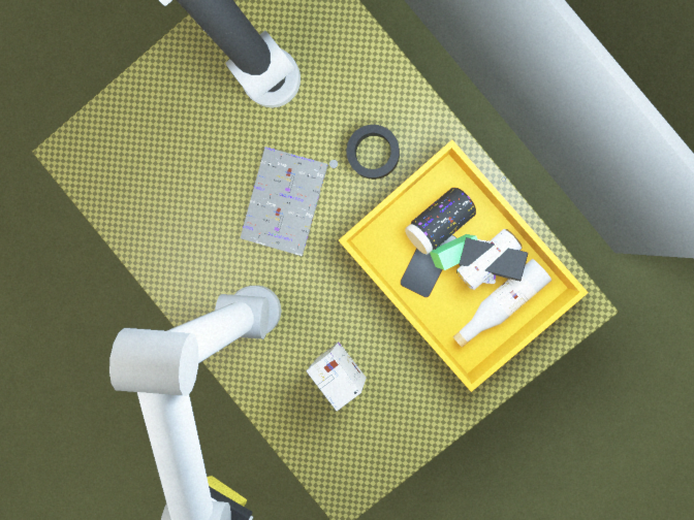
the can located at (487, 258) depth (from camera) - 1.43 meters
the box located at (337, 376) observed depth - 1.42 meters
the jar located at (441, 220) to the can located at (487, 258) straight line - 0.12 meters
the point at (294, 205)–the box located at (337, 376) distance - 0.39 meters
